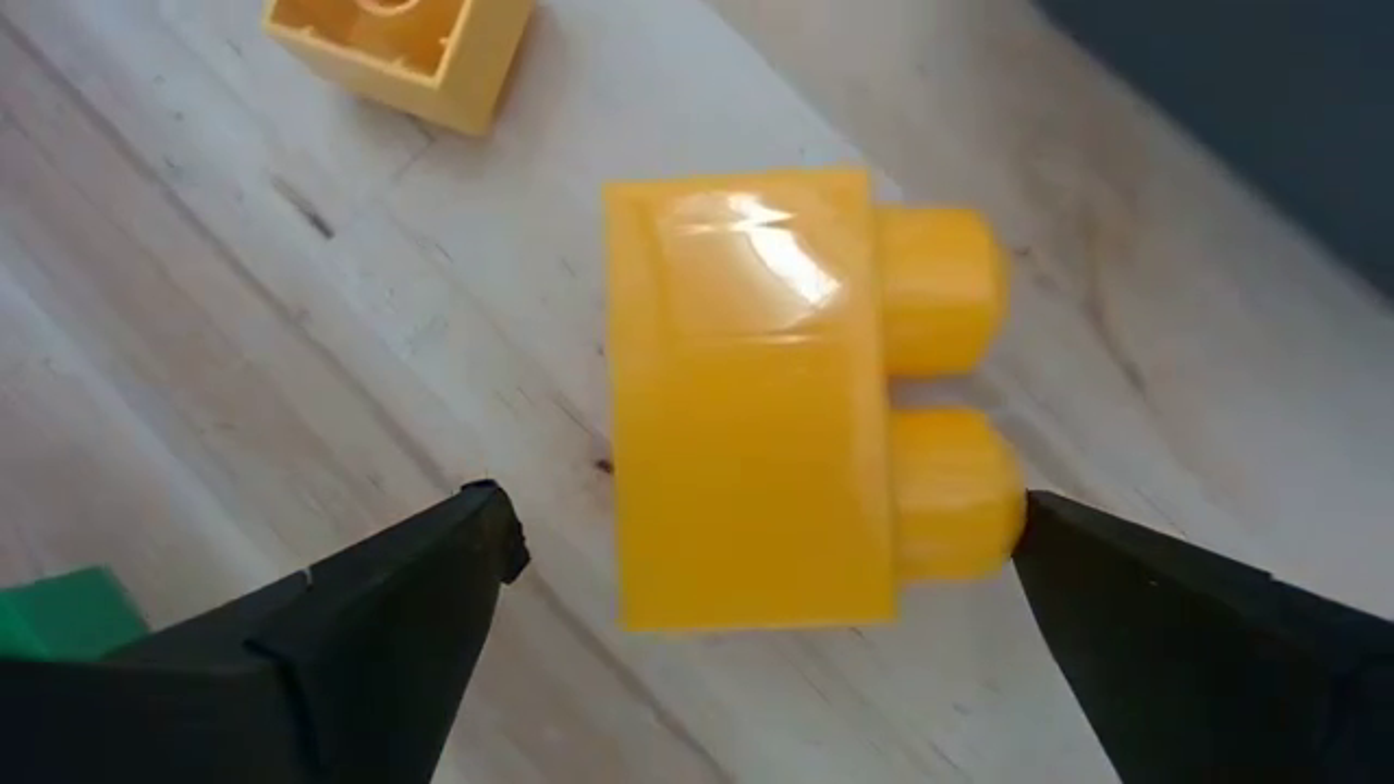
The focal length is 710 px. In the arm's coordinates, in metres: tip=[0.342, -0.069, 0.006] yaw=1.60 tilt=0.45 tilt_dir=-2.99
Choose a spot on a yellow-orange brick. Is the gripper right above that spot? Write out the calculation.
Yellow-orange brick: pixel (787, 393)
Going straight down, the gripper lands at: (765, 515)
Gap right in the picture ≈ 0.001 m
Gap up in the picture ≈ 0.017 m
Picture right, in the arm's axes = (cos(yaw), sin(yaw)) = (cos(1.60), sin(1.60)) = (-0.029, 1.000)
Picture up, in the arm's axes = (-sin(yaw), cos(yaw)) = (-1.000, -0.029)
Move = gap right · picture right + gap up · picture up = 0.001 · (-0.029, 1.000) + 0.017 · (-1.000, -0.029) = (-0.017, 0.001) m
Goal = tip + move = (0.342, -0.069) + (-0.017, 0.001) = (0.325, -0.068) m
Distance to move = √((-0.017)² + 0.001²) = 0.017 m
Lined up (within 0.02 m)? 0.017 < 0.02, so yes
